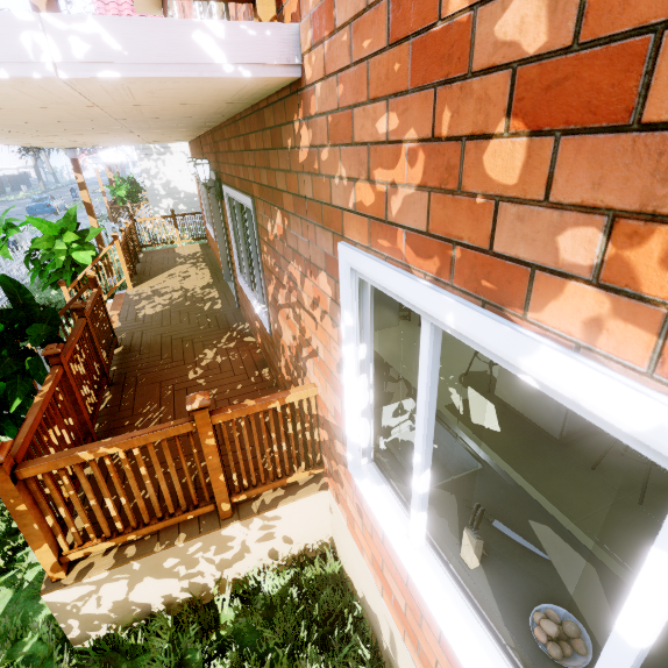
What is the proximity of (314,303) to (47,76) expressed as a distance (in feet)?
5.17

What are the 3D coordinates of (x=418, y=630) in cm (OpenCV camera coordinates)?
(41, 144, 190)

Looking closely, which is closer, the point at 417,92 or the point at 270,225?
the point at 417,92

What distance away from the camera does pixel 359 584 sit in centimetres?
281

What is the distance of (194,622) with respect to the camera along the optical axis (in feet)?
9.63

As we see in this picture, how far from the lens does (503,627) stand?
4.76 ft

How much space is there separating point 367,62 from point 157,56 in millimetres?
909

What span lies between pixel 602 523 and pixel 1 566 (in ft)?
15.9

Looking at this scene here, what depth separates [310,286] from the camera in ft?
7.62

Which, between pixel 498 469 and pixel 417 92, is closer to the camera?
pixel 417 92

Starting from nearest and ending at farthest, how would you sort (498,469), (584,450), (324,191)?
(324,191)
(498,469)
(584,450)

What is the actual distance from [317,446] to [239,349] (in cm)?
259

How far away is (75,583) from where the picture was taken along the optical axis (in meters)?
2.50

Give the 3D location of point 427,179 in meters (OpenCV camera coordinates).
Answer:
(0.26, -0.44, 1.05)

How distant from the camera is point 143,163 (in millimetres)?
16412

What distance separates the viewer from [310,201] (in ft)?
6.50

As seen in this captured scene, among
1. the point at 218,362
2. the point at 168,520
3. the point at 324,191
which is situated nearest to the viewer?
the point at 324,191

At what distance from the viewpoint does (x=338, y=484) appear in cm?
275

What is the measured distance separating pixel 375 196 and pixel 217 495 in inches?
94.1

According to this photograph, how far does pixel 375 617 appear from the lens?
2588 mm

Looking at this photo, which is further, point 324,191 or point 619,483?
point 619,483

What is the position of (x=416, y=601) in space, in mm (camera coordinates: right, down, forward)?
(388, 1267, 1841)

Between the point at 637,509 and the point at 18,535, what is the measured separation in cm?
539
